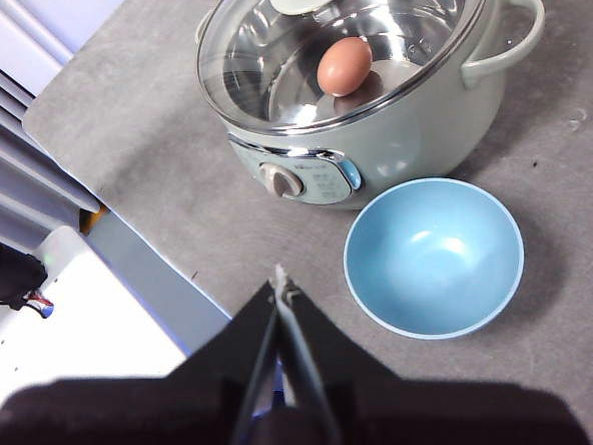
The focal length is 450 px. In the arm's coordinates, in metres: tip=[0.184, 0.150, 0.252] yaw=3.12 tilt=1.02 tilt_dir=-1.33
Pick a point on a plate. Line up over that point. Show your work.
Plate: at (433, 257)
Where the gripper would land: (409, 423)
Offset right in the picture ≈ 0.039 m
Offset up in the picture ≈ 0.117 m
Picture right, in the arm's axes = (cos(yaw), sin(yaw)) = (cos(3.12), sin(3.12)) = (-1.000, 0.022)
Picture up, in the arm's axes = (-sin(yaw), cos(yaw)) = (-0.022, -1.000)
Move = offset right * picture right + offset up * picture up = 0.039 * (-1.000, 0.022) + 0.117 * (-0.022, -1.000) = (-0.042, -0.116) m
Target = tip + move = (0.184, 0.150) + (-0.042, -0.116) = (0.142, 0.034) m
Distance to move = sqrt((-0.042)^2 + (-0.116)^2) = 0.123 m
Lined up before moving (within 0.02 m)? 0.123 >= 0.02, so no
